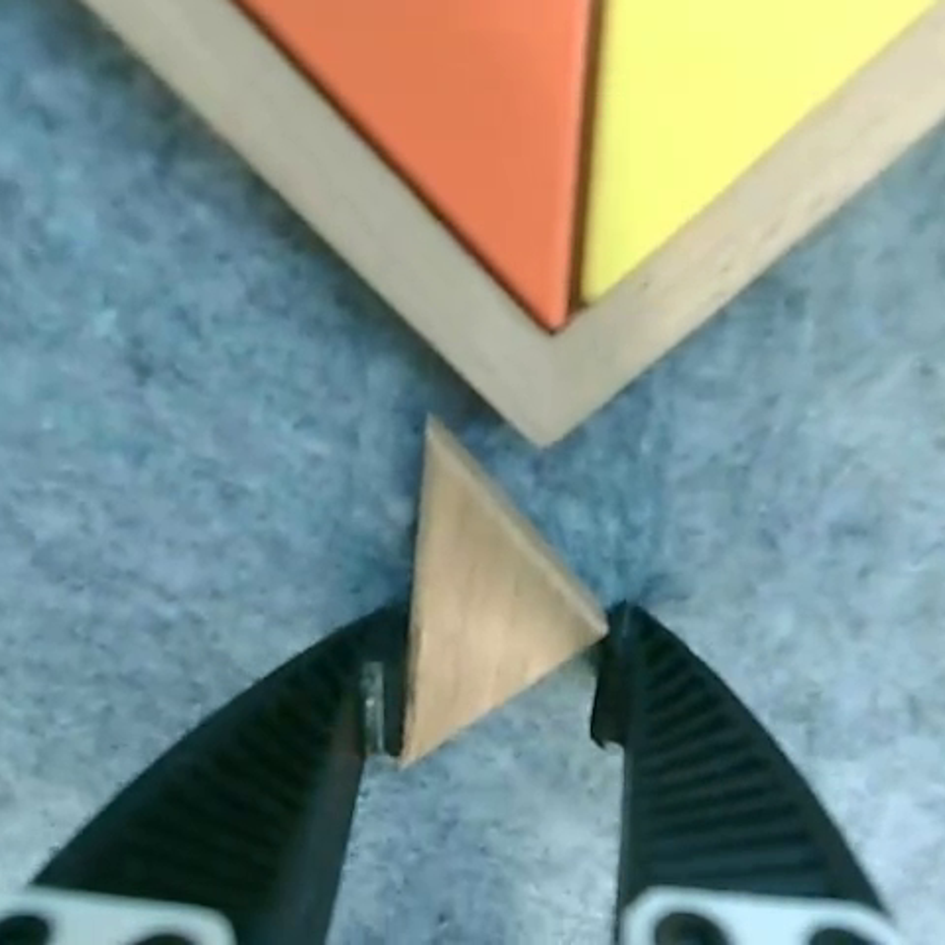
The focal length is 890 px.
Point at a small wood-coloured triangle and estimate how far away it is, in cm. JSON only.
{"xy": [475, 591], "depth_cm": 10.6}
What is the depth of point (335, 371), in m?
0.102
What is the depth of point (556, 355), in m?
0.093
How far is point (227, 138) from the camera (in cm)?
8.4
